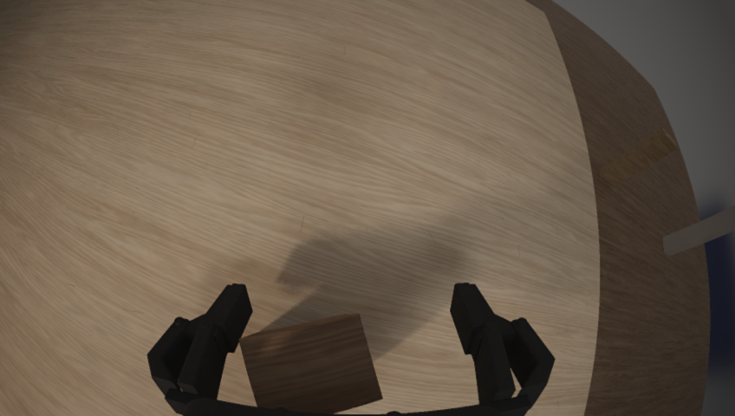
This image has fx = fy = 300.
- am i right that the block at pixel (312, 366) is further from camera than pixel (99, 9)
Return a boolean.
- False
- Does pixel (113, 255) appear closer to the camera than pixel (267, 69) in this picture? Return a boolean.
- True
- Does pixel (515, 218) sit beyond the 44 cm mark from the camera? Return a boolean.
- False
